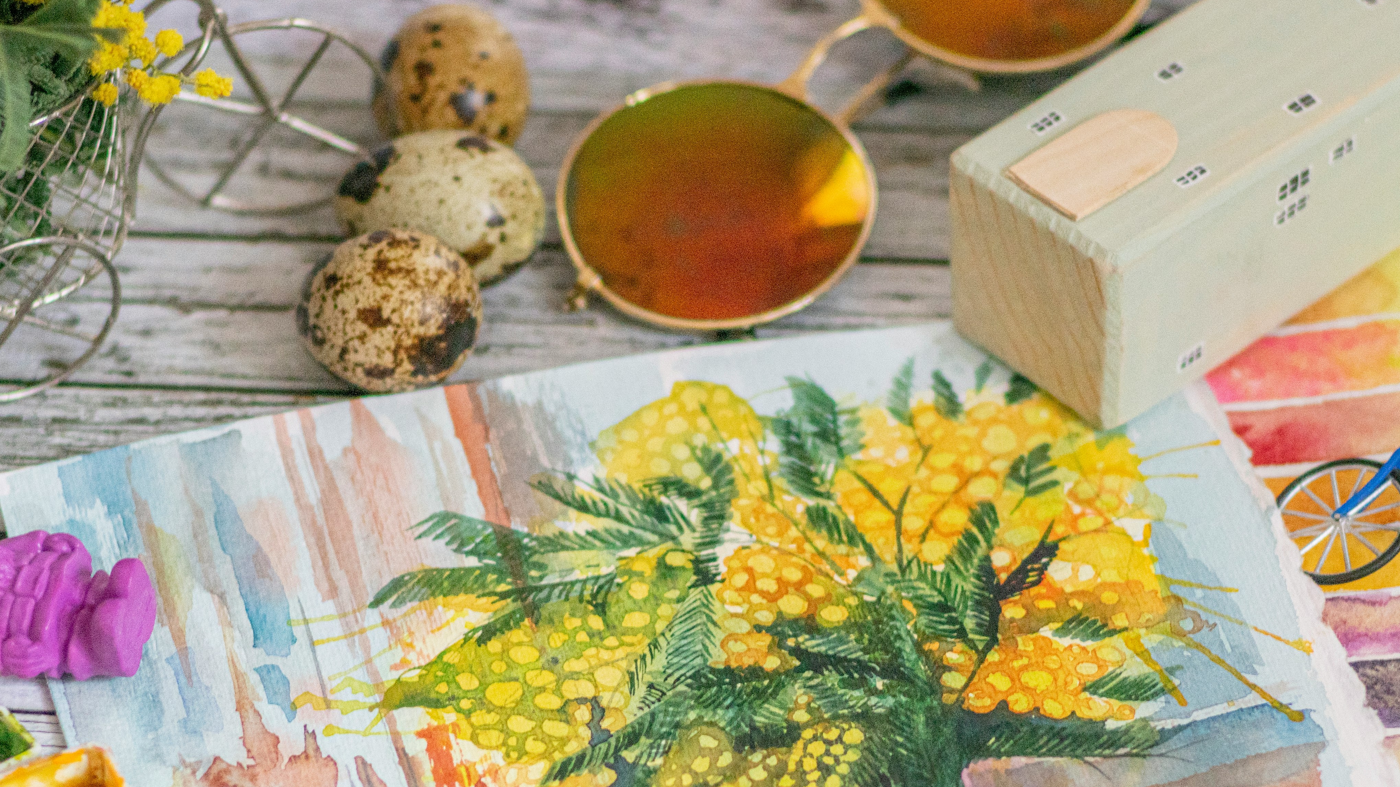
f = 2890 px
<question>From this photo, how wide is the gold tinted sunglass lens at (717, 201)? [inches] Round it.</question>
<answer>About 2 inches across.</answer>
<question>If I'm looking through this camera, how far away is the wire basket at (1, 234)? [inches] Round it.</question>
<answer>About 17 inches from the camera.</answer>
